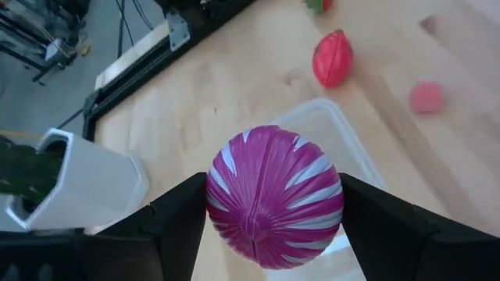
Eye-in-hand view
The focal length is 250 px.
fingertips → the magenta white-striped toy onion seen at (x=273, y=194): 27 mm.
